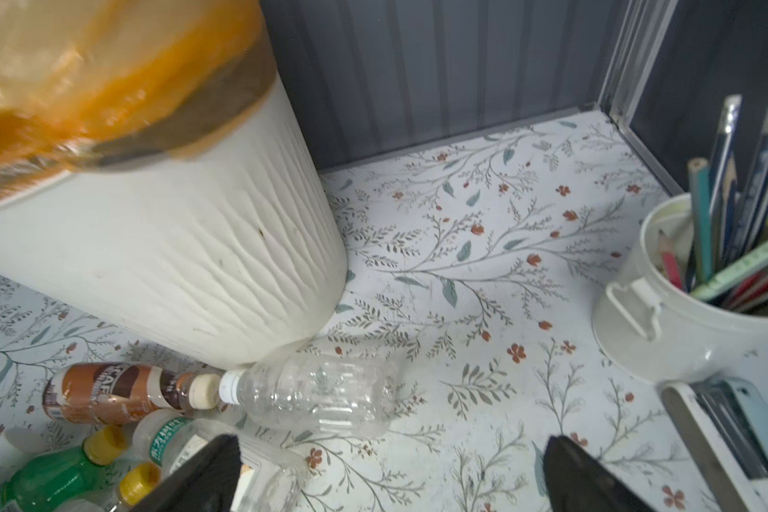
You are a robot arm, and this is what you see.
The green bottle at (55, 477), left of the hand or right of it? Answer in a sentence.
Relative to the end effector, the green bottle at (55, 477) falls on the left.

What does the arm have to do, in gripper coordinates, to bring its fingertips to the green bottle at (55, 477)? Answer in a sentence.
Move 0.296 m to the left, 0.190 m down and 0.113 m forward.

